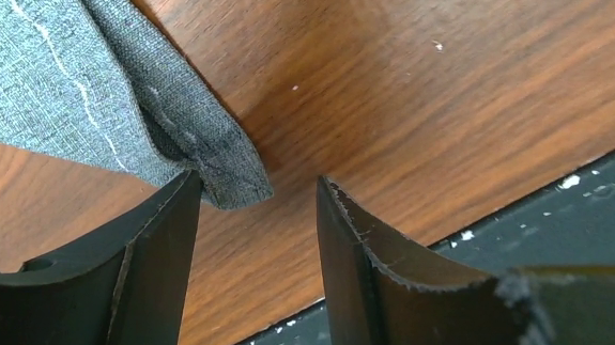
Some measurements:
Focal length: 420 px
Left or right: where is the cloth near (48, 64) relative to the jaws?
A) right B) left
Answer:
B
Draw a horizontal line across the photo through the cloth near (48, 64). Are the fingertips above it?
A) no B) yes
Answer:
A
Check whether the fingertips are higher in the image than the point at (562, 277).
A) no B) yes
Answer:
B
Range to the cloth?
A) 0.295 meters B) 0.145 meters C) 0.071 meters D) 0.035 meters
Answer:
B
